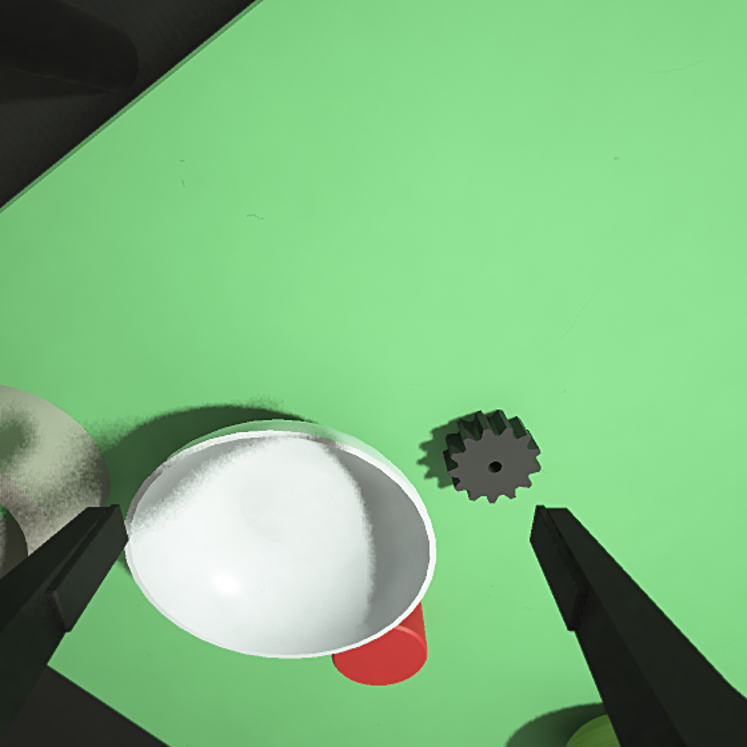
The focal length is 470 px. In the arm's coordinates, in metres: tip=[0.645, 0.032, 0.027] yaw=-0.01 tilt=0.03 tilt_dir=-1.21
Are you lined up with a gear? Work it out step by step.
Gear: at (491, 456)
Where the gripper would land: (344, 354)
Offset right in the picture ≈ 0.072 m
Offset up in the picture ≈ -0.048 m
Picture right, in the arm's axes = (cos(yaw), sin(yaw)) = (cos(-0.01), sin(-0.01)) = (1.000, -0.010)
Picture up, in the arm's axes = (-sin(yaw), cos(yaw)) = (0.010, 1.000)
Move = offset right * picture right + offset up * picture up = 0.072 * (1.000, -0.010) + (-0.048) * (0.010, 1.000) = (0.072, -0.049) m
Goal = tip + move = (0.645, 0.032) + (0.072, -0.049) = (0.717, -0.017) m
Length of the move = sqrt(0.072^2 + (-0.049)^2) = 0.087 m
Lined up (within 0.02 m)? 0.087 >= 0.02, so no
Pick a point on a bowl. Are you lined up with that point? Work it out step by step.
Bowl: at (280, 540)
Where the gripper would land: (344, 354)
Offset right in the picture ≈ -0.039 m
Offset up in the picture ≈ -0.116 m
Picture right, in the arm's axes = (cos(yaw), sin(yaw)) = (cos(-0.01), sin(-0.01)) = (1.000, -0.010)
Picture up, in the arm's axes = (-sin(yaw), cos(yaw)) = (0.010, 1.000)
Move = offset right * picture right + offset up * picture up = -0.039 * (1.000, -0.010) + (-0.116) * (0.010, 1.000) = (-0.040, -0.116) m
Goal = tip + move = (0.645, 0.032) + (-0.040, -0.116) = (0.605, -0.084) m
Length of the move = sqrt((-0.040)^2 + (-0.116)^2) = 0.123 m
Lined up (within 0.02 m)? 0.123 >= 0.02, so no
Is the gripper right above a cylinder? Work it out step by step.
Cylinder: at (387, 654)
Where the gripper would land: (344, 354)
Offset right in the picture ≈ 0.023 m
Offset up in the picture ≈ -0.178 m
Picture right, in the arm's axes = (cos(yaw), sin(yaw)) = (cos(-0.01), sin(-0.01)) = (1.000, -0.010)
Picture up, in the arm's axes = (-sin(yaw), cos(yaw)) = (0.010, 1.000)
Move = offset right * picture right + offset up * picture up = 0.023 * (1.000, -0.010) + (-0.178) * (0.010, 1.000) = (0.021, -0.178) m
Goal = tip + move = (0.645, 0.032) + (0.021, -0.178) = (0.666, -0.146) m
Length of the move = sqrt(0.021^2 + (-0.178)^2) = 0.179 m
Lined up (within 0.02 m)? 0.179 >= 0.02, so no
